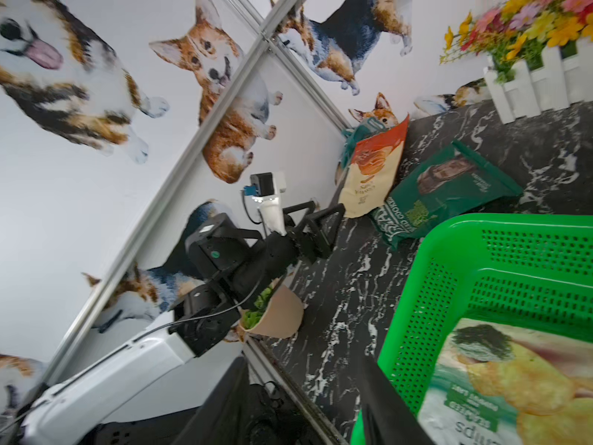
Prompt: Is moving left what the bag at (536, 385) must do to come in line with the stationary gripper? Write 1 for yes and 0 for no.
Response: 1

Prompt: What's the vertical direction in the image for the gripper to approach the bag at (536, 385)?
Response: Down

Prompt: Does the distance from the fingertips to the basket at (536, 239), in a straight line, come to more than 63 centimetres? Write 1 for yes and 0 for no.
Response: 0

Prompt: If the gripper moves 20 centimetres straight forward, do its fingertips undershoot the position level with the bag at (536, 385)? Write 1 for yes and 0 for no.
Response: 0

